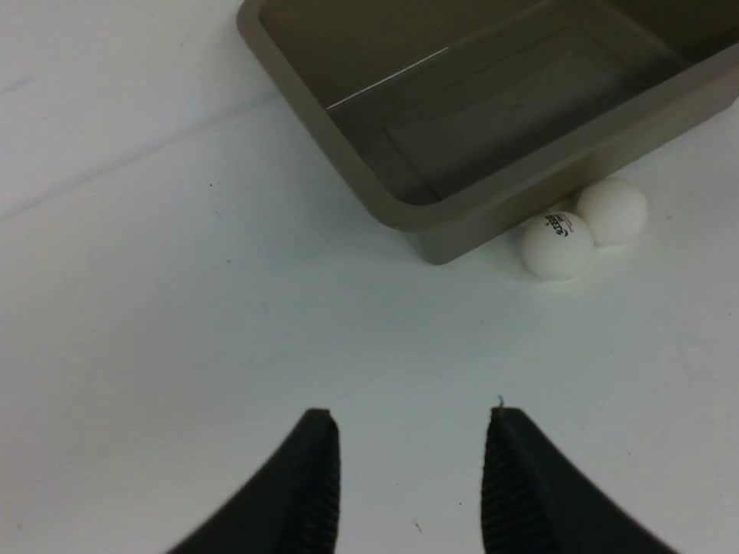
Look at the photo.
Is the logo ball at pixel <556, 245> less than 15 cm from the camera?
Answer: no
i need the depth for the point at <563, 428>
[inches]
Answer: 14.2 in
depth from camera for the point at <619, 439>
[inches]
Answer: 13.9 in
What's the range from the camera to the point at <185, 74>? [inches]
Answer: 19.1 in
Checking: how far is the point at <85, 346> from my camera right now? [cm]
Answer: 43.3 cm
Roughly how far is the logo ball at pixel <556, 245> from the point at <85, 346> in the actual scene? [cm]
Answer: 28.8 cm
